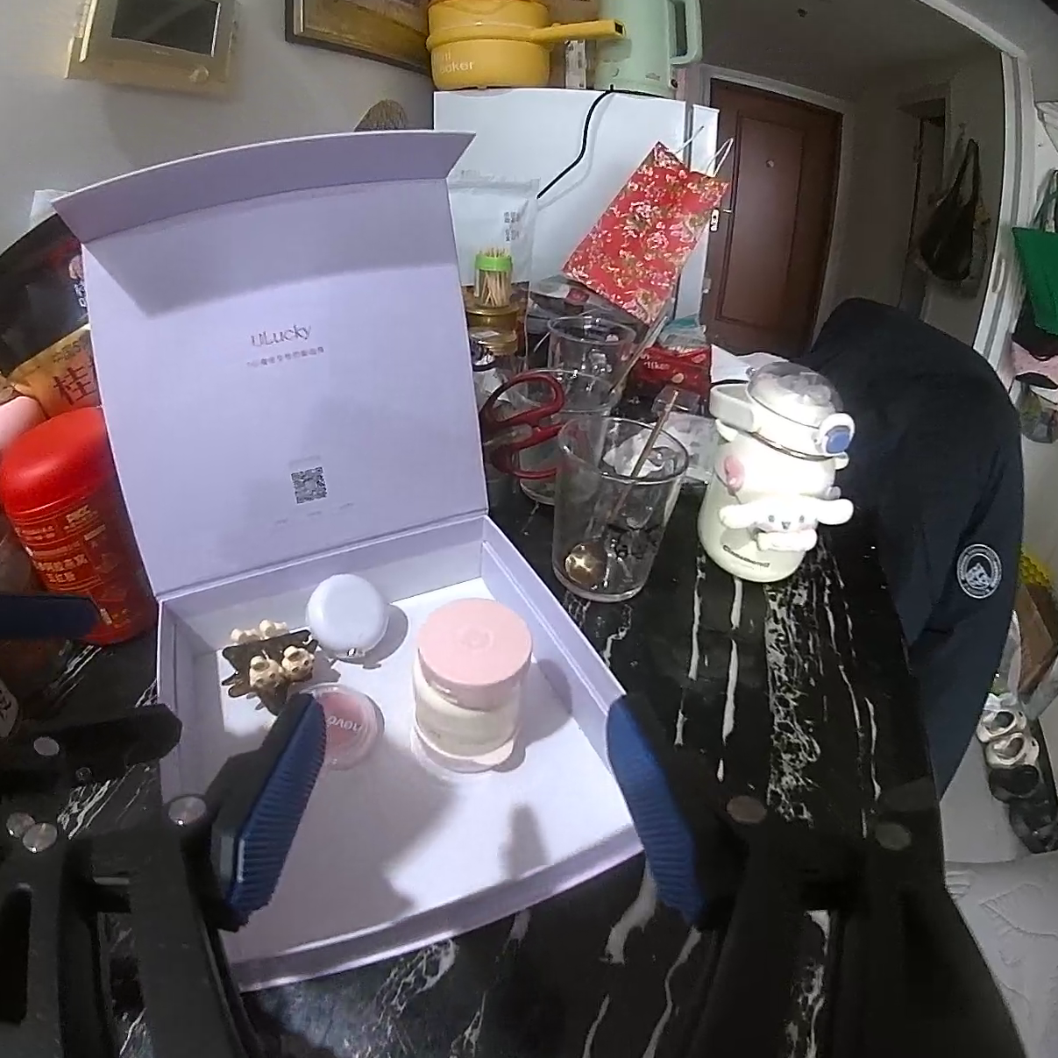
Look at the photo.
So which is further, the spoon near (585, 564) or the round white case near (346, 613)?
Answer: It's the spoon.
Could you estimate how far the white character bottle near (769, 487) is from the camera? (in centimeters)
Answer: Somewhere near 32.8cm.
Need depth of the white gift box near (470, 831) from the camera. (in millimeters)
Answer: Roughly 250mm from the viewpoint.
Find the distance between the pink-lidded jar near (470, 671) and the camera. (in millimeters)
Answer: It's roughly 221mm from the lens.
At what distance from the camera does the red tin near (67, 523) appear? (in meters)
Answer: About 0.269m from the camera.
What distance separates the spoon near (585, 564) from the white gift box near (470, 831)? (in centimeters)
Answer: 19.3cm
